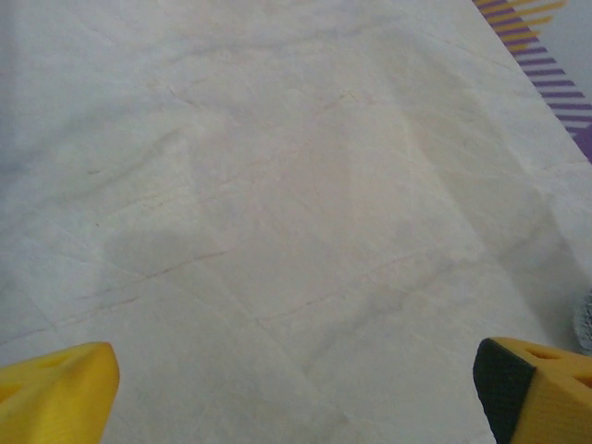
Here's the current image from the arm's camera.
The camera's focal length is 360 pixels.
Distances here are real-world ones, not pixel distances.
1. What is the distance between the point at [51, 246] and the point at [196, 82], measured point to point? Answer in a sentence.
The distance separating the point at [51, 246] and the point at [196, 82] is roughly 10.9 centimeters.
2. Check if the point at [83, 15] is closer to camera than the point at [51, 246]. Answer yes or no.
no
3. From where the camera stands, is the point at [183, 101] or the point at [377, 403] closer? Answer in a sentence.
Of the point at [183, 101] and the point at [377, 403], the lower depth value goes to the point at [377, 403].
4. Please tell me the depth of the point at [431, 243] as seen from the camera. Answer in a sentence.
The camera is separated from the point at [431, 243] by 17.7 centimeters.
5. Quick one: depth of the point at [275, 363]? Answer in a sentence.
The point at [275, 363] lies at roughly 14.2 centimeters from the camera.
